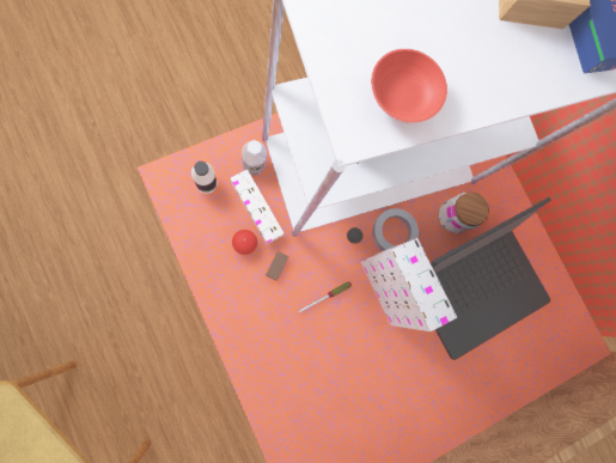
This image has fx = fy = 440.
How far into the scene is pixel (291, 181), counting from the camera?
[1] 24.3 inches [2] 43.0 inches [3] 13.8 inches
2
I'd like to know the distance between the bottle at pixel (254, 157) and the laptop at pixel (488, 286).
[1] 82.0 inches [2] 46.2 inches [3] 26.1 inches
3
Give me the depth of pixel (517, 262).
[1] 44.5 inches [2] 91.3 inches
1
Range to the bottle at pixel (254, 157)?
[1] 39.1 inches [2] 68.7 inches
1
Does pixel (580, 279) fall at a range of less than 100 inches from the camera?
[1] Yes [2] No
1
What is the Euclidean distance between pixel (489, 244) and the box at pixel (408, 287)?
[1] 10.8 inches [2] 15.5 inches
2
What distance separates the laptop at pixel (488, 286) from the camera?
[1] 43.8 inches [2] 25.2 inches [3] 76.0 inches [4] 14.5 inches
1
depth from camera for the box at pixel (408, 287)
[1] 7.5 inches [2] 33.6 inches [3] 3.5 inches [4] 15.8 inches
2
